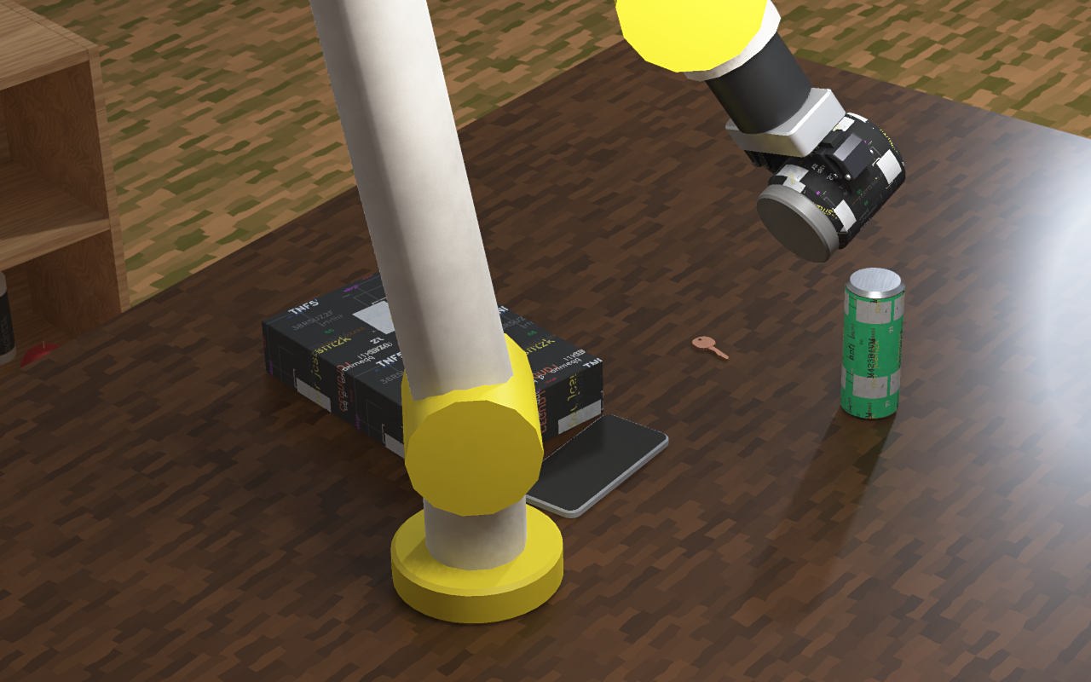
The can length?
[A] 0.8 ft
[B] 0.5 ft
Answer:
B
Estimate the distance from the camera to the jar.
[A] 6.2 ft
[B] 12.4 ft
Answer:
A
